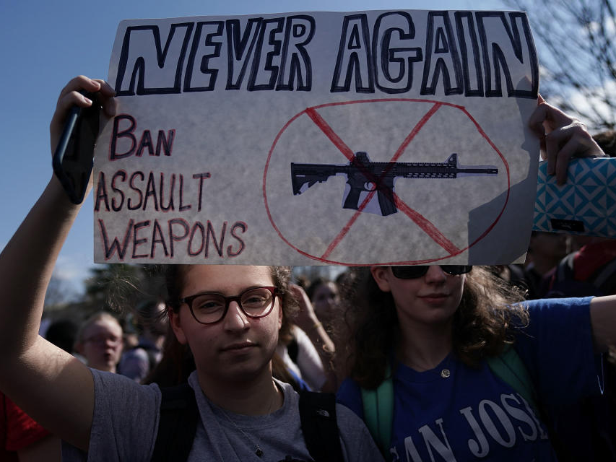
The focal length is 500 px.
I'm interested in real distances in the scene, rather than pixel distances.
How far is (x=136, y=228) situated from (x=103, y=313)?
3482 millimetres

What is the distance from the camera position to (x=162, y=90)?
4.50 ft

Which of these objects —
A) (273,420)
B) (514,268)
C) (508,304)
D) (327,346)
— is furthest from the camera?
(514,268)

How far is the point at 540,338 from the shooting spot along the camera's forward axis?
1.69 m

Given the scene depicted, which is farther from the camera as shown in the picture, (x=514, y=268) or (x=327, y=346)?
(x=514, y=268)

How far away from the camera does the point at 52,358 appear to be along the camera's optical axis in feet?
4.36

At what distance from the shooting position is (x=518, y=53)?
1.37 metres

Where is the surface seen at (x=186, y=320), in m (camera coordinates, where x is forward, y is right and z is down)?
(1.59, -0.39, 0.29)

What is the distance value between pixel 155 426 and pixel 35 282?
528 mm

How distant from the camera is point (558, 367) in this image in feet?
5.32

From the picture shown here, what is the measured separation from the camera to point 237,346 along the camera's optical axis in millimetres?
1509

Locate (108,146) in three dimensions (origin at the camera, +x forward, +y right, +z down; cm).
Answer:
(133, -53, -23)

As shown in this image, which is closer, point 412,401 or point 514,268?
point 412,401

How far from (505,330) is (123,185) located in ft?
4.43

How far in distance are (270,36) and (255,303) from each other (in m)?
0.81

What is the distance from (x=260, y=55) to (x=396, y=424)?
123cm

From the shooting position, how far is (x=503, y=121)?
1.34 metres

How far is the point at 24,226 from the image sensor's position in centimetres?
125

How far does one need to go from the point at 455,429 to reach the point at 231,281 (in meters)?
0.85

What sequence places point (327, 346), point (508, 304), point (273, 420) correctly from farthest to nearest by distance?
point (327, 346)
point (508, 304)
point (273, 420)

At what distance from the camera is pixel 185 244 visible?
1309 millimetres

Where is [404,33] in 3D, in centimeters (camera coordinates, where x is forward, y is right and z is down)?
(139, 27, -55)

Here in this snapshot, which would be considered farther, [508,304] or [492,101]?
[508,304]
